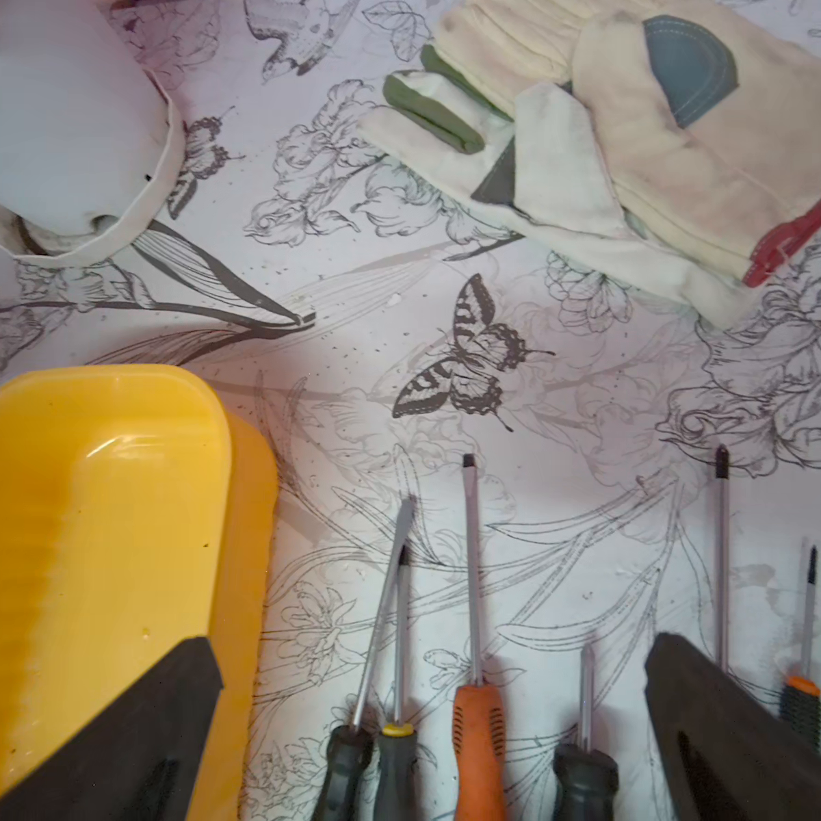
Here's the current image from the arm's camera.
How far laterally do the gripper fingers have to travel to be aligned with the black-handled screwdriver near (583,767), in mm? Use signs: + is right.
60
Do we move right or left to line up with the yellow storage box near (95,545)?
left
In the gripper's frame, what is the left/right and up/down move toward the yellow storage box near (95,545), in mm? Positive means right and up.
[-200, -106]
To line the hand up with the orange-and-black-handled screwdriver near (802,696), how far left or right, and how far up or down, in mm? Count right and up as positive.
[147, -90]
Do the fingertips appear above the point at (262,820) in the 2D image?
yes
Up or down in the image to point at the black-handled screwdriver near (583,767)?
down
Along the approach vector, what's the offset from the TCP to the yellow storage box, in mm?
146
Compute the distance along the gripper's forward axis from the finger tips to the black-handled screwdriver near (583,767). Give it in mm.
40
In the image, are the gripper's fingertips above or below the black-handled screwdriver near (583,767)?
above
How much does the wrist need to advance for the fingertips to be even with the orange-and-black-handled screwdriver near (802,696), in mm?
53
